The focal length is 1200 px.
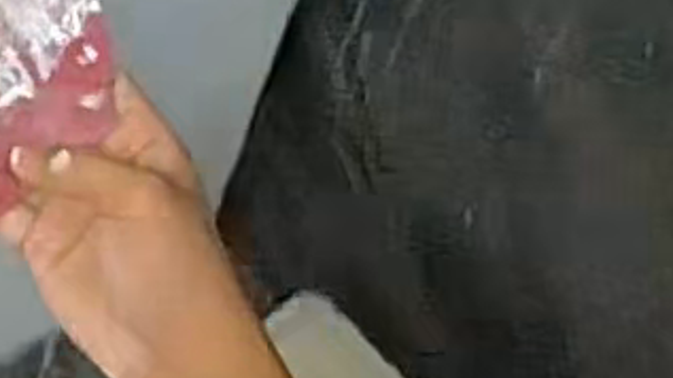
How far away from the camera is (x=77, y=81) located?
45.4 centimetres

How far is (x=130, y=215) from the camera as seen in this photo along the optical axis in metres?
0.414

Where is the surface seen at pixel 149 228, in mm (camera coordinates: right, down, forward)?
(-65, 14, 415)

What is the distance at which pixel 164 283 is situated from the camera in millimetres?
422

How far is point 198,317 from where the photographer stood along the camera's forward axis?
422 millimetres

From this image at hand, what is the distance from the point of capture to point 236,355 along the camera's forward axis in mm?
422

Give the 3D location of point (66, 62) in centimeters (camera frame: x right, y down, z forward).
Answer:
(-10.3, -4.8, 44.9)

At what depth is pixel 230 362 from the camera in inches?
16.59

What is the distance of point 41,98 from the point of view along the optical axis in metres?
0.446

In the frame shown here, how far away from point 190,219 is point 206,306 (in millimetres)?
32

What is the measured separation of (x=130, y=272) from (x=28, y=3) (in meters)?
0.107

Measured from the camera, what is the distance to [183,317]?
423mm

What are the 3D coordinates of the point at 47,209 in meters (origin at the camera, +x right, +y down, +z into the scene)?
(-0.110, 0.008, 0.451)

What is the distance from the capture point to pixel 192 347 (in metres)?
0.423
